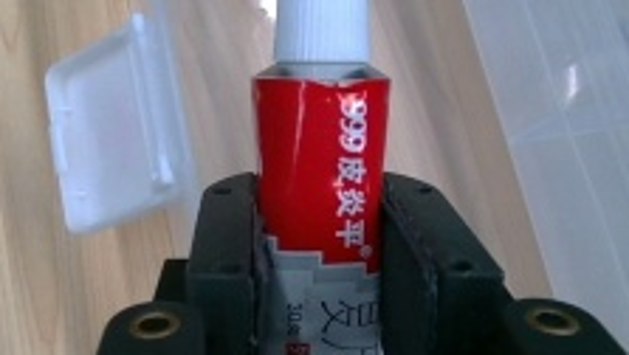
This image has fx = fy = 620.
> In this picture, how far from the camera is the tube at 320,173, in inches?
About 3.5 inches
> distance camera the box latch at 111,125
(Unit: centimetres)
About 22.3 centimetres
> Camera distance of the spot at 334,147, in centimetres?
About 8.8 centimetres
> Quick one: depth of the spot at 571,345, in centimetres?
About 6.7 centimetres
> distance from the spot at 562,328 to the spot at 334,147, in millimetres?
About 37 millimetres
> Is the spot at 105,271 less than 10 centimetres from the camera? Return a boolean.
False
